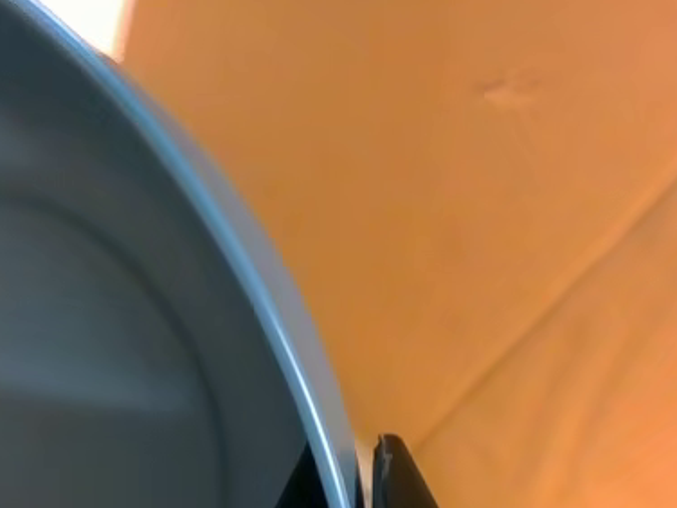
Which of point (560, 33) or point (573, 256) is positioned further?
point (573, 256)

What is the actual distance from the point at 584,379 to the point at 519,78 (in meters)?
0.20

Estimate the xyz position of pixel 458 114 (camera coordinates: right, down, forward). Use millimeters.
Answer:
(77, -89, 372)

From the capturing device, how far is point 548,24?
0.33m

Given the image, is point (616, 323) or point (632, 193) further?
point (616, 323)

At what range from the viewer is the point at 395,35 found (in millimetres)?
374

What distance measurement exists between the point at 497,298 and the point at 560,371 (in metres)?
0.07

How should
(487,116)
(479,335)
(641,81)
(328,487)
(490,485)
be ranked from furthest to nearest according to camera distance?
1. (490,485)
2. (479,335)
3. (487,116)
4. (641,81)
5. (328,487)

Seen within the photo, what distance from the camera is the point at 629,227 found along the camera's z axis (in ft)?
1.13

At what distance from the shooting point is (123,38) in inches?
19.56

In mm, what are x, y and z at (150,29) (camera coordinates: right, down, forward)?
(-150, -179, 479)

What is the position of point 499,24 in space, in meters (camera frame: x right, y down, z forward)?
(0.094, -0.133, 0.339)

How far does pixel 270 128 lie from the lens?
452mm

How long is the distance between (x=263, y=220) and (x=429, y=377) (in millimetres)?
185

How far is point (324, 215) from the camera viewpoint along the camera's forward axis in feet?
1.49

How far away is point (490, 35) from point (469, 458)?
319 mm

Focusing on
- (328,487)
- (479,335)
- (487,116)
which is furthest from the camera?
(479,335)

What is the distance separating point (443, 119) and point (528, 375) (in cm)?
19.1

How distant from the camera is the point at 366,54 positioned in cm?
38.9

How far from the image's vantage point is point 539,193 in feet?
1.19

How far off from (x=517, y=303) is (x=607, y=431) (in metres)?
0.11

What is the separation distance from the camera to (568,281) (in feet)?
1.23

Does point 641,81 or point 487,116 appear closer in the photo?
point 641,81
